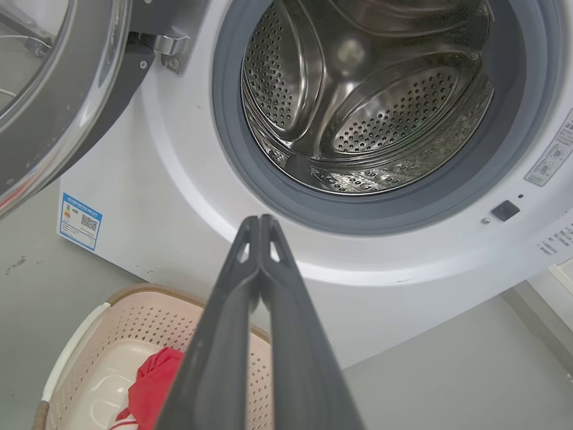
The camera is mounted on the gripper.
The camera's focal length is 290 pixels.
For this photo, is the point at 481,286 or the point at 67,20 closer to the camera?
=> The point at 67,20
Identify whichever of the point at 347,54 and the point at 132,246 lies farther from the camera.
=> The point at 347,54
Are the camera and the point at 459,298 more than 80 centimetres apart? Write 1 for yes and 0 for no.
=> 0
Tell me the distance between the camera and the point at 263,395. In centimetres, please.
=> 46.0 centimetres
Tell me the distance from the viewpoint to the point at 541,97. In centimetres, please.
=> 28.4 centimetres
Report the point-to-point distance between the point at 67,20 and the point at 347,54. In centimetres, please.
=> 59.3 centimetres
